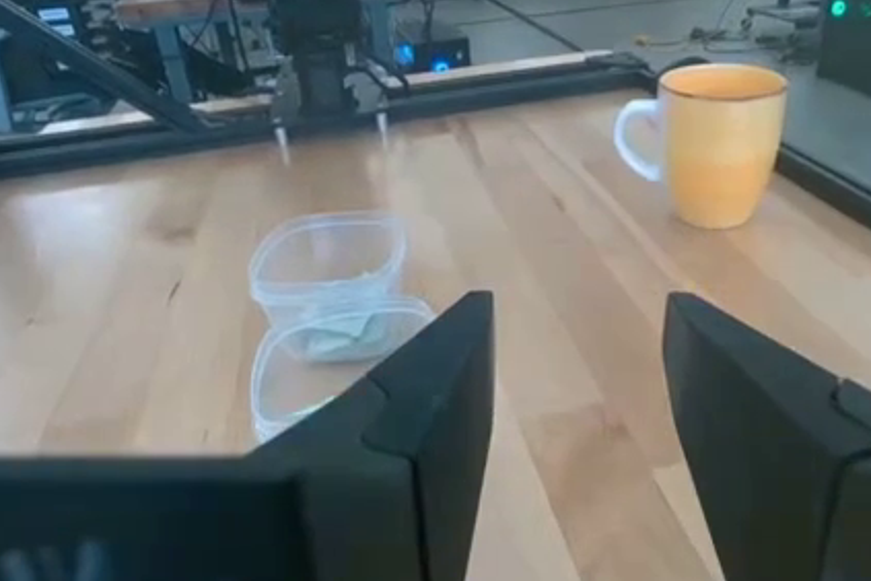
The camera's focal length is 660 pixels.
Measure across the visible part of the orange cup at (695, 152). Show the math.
Actual size ≈ 12.1 cm
Edge pixels: (688, 222), (705, 64)
Size in pixels = √((705 - 688)² + (222 - 64)²) = 159 px
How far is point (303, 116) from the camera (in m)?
0.72
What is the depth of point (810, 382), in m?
0.07
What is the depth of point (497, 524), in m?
0.28
